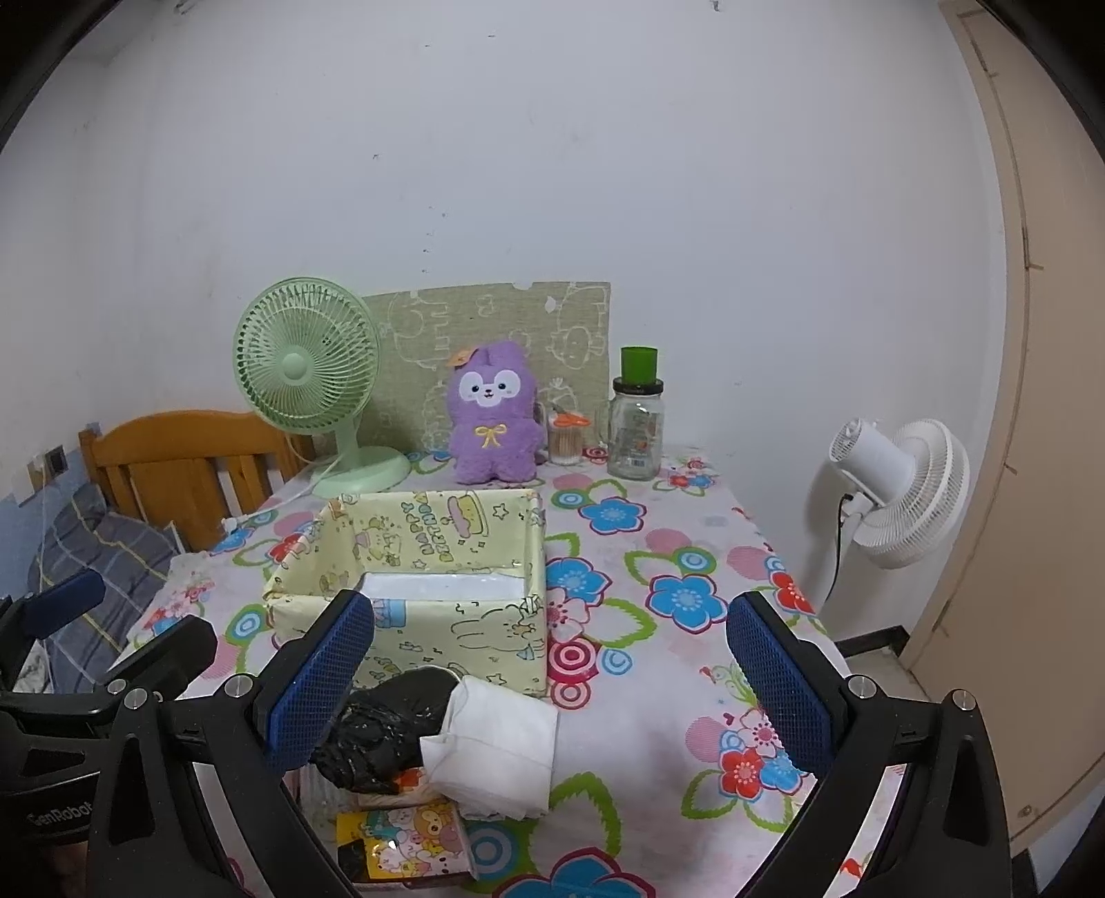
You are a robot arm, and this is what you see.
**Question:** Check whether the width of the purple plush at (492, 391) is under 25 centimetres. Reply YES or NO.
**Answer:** YES

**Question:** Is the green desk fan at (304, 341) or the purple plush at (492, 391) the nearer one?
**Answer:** green desk fan

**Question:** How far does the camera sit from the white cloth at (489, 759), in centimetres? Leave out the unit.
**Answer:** 19.7

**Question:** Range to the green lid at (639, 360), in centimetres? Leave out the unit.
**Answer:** 54.9

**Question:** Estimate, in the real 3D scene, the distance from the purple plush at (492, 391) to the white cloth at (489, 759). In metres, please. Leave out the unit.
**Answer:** 0.498

